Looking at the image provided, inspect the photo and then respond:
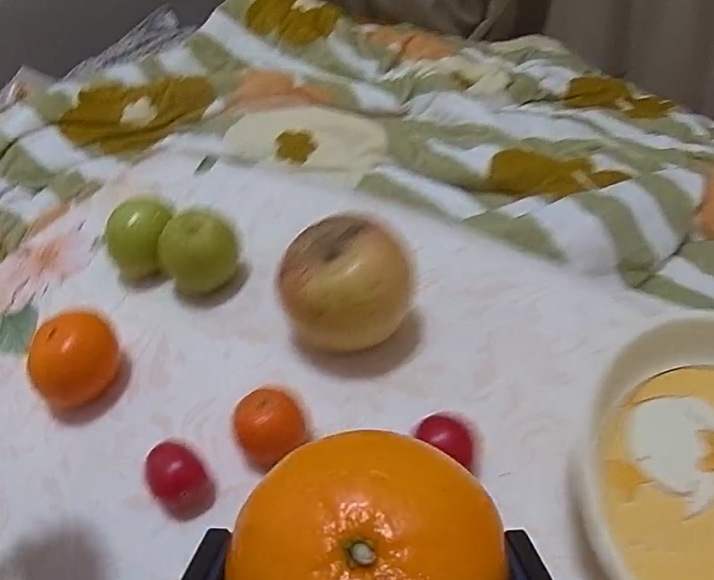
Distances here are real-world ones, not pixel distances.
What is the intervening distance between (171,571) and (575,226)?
1.717 feet

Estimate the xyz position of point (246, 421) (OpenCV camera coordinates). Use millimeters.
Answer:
(-49, 57, 225)

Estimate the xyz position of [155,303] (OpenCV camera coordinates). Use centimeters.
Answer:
(-13.2, 0.5, 33.0)

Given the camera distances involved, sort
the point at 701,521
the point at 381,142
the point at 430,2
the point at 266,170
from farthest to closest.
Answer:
the point at 430,2
the point at 381,142
the point at 266,170
the point at 701,521

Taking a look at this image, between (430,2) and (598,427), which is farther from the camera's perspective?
(430,2)

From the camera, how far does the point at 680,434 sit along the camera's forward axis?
0.731ft

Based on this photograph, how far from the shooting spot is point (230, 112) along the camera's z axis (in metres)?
0.94

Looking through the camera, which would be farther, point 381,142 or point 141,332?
point 381,142

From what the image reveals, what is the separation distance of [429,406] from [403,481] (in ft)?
0.55

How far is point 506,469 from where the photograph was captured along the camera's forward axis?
0.23m

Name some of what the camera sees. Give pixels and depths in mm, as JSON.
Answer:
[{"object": "table", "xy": [447, 356], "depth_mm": 278}, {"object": "striped floral blanket", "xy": [447, 108], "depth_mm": 888}, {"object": "big apple", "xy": [345, 282], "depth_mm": 246}]

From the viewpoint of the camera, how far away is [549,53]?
3.621ft

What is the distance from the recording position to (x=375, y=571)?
77 mm

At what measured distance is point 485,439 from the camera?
23.8 centimetres

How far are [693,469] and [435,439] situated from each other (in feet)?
0.44

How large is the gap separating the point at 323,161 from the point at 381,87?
275mm

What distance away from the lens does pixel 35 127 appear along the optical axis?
0.91m

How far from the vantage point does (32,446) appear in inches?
9.96
